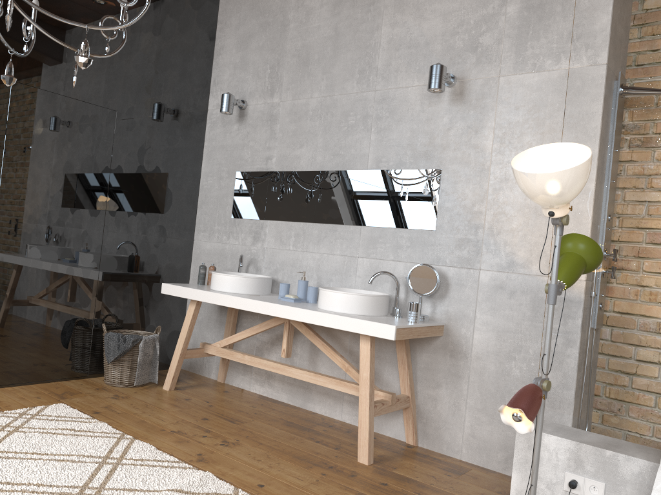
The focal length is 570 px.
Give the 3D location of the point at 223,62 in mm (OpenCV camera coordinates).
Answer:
(-904, -1570, 4844)

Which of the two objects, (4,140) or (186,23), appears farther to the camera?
(186,23)

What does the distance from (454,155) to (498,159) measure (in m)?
0.28

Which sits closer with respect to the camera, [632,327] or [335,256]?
[632,327]

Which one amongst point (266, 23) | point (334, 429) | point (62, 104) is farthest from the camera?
point (266, 23)

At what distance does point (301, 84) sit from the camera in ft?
14.0

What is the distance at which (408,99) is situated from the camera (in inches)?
145

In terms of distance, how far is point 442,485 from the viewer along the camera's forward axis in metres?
2.88

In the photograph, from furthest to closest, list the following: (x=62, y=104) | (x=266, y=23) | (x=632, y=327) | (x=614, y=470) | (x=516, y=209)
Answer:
1. (x=266, y=23)
2. (x=62, y=104)
3. (x=516, y=209)
4. (x=632, y=327)
5. (x=614, y=470)

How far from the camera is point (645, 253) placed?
7.32ft

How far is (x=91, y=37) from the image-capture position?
4.07 metres

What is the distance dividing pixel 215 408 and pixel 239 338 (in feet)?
1.72

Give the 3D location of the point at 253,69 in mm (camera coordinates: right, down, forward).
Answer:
(-622, -1438, 4612)

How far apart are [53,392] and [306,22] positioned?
316 cm

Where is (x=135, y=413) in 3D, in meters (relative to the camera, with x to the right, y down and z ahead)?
(-1.20, 1.02, 3.53)

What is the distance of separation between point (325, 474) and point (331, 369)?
108cm

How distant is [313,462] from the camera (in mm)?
3012

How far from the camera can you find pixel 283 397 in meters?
4.16

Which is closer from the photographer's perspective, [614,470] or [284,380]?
[614,470]

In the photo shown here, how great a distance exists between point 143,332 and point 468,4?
3.26 metres

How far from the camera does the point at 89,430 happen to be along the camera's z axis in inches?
123

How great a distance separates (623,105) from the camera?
2.32 meters

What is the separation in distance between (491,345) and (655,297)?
3.76ft
